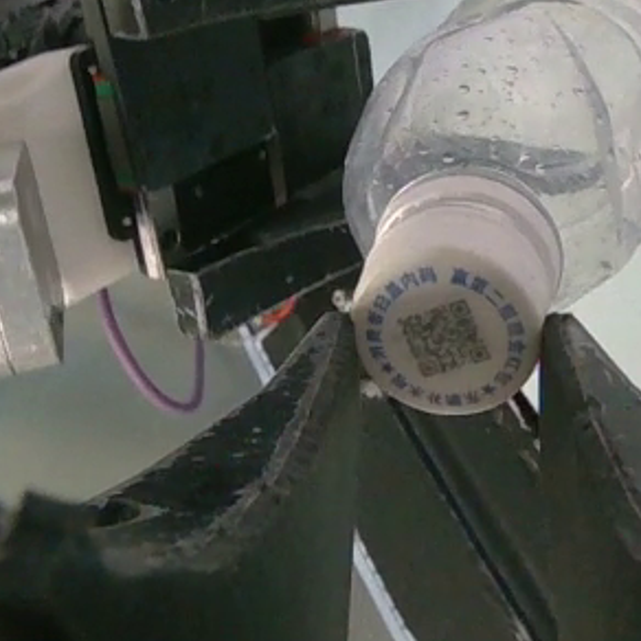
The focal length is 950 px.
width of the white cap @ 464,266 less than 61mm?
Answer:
Yes.
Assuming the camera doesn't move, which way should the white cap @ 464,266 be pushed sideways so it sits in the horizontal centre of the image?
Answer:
Left.
